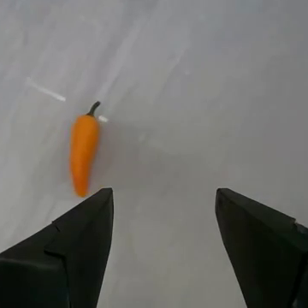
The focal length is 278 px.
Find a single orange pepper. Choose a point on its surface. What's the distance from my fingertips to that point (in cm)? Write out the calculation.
Where the fingertips would meet: pixel (167, 205), depth ≈ 11.0 cm
Single orange pepper: pixel (83, 153), depth ≈ 18.2 cm
Ahead = object depth - fingertip depth = 18.2 - 11.0 = 7.2 cm
Right of the fingertips ≈ -4.8 cm
Down from the fingertips ≈ -2.1 cm
Straight-line distance = √(ahead² + right² + down²) = √(7.2² + (-4.8)² + (-2.1)²) = 8.9 cm
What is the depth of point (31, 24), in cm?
18.3
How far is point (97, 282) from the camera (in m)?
0.083
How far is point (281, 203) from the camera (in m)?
0.208
